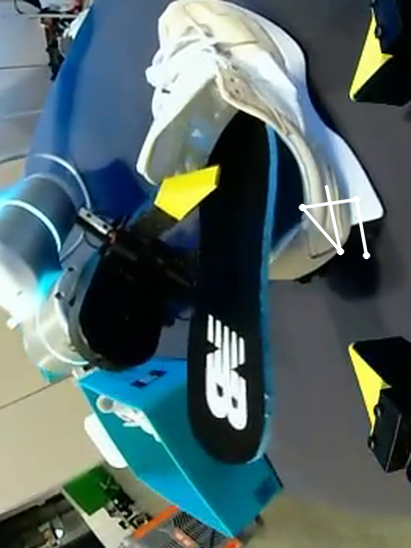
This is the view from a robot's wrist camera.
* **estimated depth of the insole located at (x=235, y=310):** 0.156 m
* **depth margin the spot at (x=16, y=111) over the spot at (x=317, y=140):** 1.695 m
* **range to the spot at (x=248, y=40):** 0.207 m
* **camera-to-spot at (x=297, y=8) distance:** 0.213 m
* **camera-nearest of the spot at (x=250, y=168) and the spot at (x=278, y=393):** The spot at (x=250, y=168)
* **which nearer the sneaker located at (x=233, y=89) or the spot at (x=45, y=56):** The sneaker located at (x=233, y=89)
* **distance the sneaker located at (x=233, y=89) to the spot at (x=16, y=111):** 2.442 m
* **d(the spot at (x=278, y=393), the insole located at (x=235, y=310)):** 0.316 m
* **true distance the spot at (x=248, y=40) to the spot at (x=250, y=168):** 0.117 m
